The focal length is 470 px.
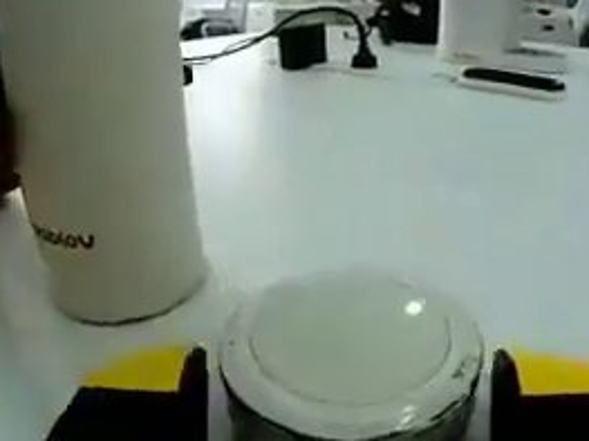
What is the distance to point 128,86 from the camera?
128 mm

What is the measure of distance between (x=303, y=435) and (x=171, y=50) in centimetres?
11.6

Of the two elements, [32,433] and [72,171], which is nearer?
[32,433]

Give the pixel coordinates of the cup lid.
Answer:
(350, 374)

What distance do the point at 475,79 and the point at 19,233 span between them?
463mm

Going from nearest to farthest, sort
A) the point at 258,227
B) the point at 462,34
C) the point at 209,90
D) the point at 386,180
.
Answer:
1. the point at 258,227
2. the point at 386,180
3. the point at 209,90
4. the point at 462,34

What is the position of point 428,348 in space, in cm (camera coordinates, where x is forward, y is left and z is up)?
(9.8, -2.8, -2.9)

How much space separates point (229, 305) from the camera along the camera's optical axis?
0.550 ft

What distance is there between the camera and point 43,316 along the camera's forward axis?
15.9 centimetres

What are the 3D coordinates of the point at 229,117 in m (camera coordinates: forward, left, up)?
(0.406, 0.058, 0.089)

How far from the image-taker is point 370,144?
1.053 ft

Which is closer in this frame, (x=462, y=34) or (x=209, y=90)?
(x=209, y=90)

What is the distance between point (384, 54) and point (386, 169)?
1.717ft

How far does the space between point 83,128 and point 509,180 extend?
0.737 ft

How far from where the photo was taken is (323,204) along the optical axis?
0.785 feet

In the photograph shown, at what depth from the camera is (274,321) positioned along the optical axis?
0.357ft

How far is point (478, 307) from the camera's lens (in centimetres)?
15.5

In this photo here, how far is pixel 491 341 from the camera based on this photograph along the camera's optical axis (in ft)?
0.455
